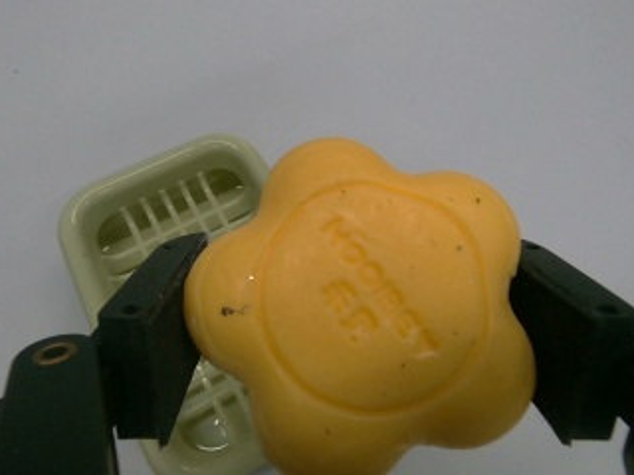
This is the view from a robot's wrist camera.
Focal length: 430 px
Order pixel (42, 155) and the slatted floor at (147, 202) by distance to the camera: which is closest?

the slatted floor at (147, 202)

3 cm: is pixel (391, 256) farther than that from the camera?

yes

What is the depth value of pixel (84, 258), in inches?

6.1 in

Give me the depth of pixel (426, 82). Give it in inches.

9.7 in

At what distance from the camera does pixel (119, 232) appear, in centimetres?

17.5 cm

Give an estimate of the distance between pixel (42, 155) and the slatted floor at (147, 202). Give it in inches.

2.9 in

